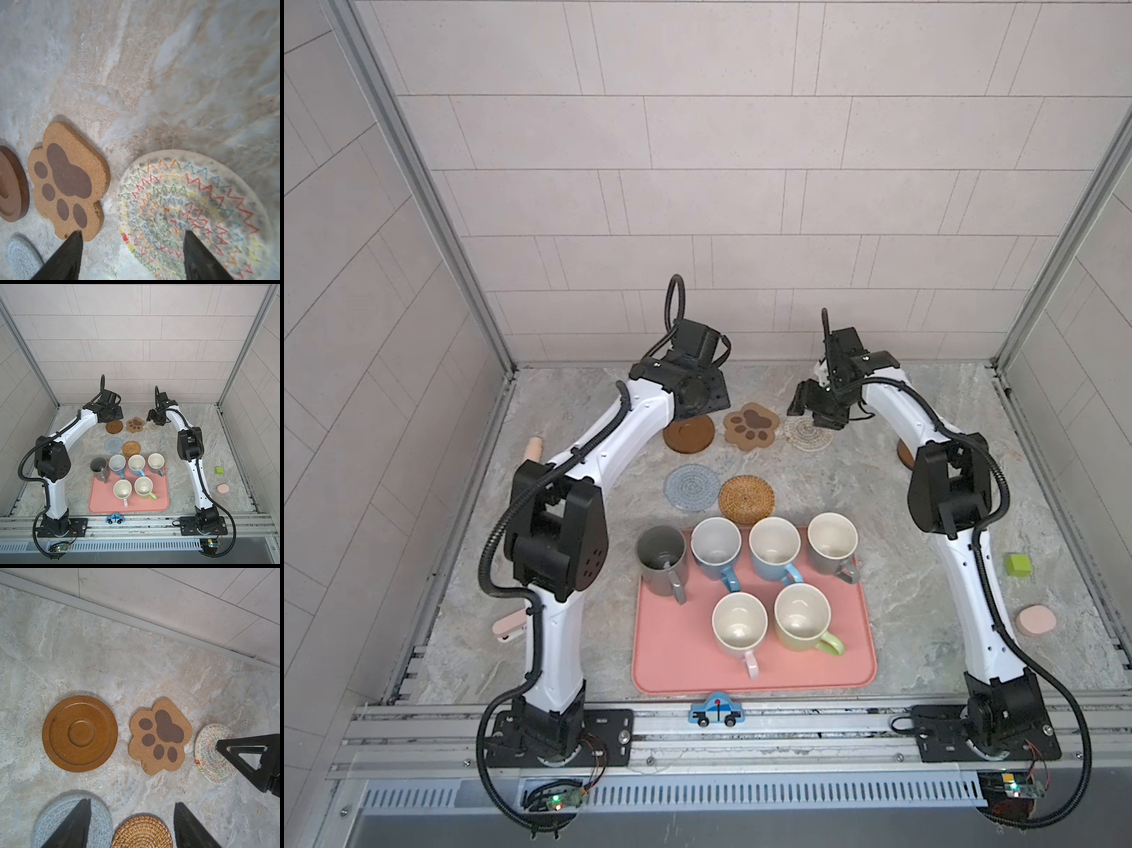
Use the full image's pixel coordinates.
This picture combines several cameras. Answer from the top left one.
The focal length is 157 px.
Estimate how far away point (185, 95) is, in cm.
10.2
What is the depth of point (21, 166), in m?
0.21
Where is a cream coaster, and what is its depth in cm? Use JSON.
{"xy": [192, 206], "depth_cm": 10.7}
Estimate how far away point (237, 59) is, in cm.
8.6
